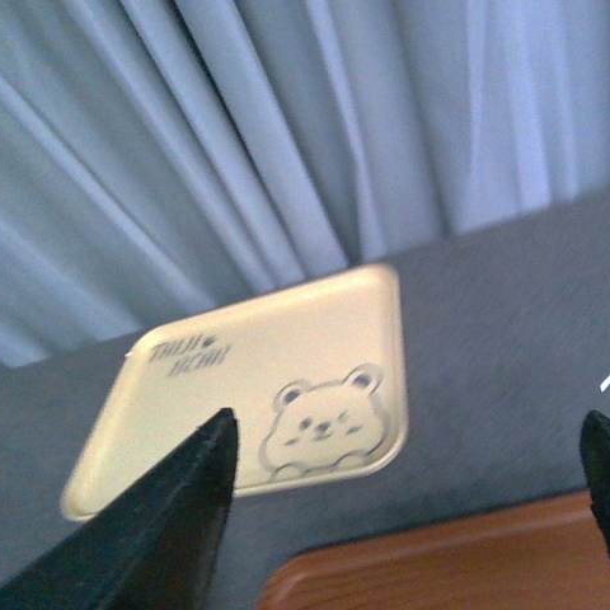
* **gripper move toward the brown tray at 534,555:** Right: 3.3 in, down: 7.5 in, forward: 3.9 in
